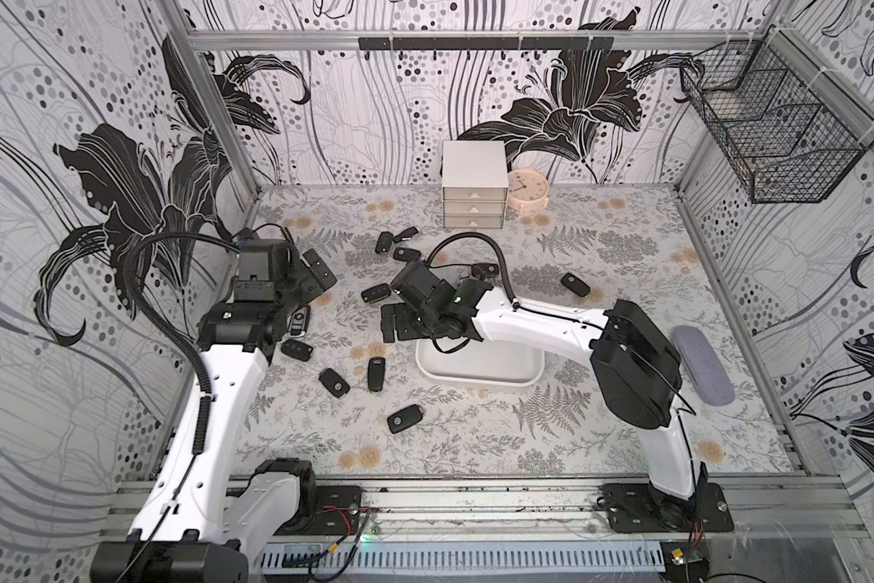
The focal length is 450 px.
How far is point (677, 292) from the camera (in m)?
1.02
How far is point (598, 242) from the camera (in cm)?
111.8
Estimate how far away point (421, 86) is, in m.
1.05
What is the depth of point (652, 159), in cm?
121.7
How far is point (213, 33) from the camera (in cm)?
93.5
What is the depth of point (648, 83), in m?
1.05
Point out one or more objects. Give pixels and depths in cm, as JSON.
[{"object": "black key front", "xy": [401, 420], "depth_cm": 83.2}, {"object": "black upright key", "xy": [376, 365], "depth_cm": 90.3}, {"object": "white mini drawer cabinet", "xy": [475, 172], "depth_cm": 106.9}, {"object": "pink round alarm clock", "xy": [526, 187], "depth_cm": 119.6}]
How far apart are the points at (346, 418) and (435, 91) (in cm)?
72.4
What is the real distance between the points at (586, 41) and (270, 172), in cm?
85.7
